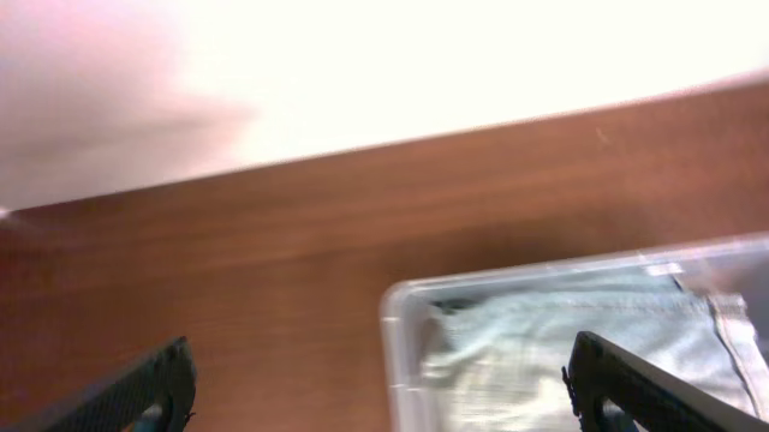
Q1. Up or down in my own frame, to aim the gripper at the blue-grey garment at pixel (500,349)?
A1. Go down.

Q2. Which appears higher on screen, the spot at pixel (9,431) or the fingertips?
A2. The fingertips are higher in the image.

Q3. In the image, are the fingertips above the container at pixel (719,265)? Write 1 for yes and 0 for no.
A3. 0.

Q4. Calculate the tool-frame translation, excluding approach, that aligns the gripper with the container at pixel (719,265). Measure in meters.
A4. Go 0.314 m to the right and 0.130 m down.

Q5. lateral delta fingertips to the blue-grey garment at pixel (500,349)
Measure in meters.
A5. About 0.109 m to the right.

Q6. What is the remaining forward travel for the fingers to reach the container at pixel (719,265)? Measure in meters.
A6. 0.237 m ahead.

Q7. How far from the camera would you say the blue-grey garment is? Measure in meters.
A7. Around 0.374 m.

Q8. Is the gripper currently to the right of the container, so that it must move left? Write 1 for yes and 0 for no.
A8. 0

